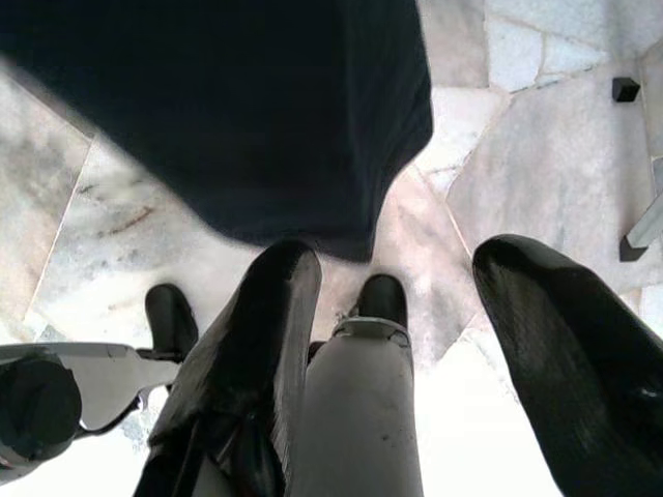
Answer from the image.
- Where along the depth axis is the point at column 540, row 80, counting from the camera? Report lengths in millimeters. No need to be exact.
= 592
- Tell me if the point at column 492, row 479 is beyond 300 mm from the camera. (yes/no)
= yes
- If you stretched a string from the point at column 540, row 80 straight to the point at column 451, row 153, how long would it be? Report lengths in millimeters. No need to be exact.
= 161
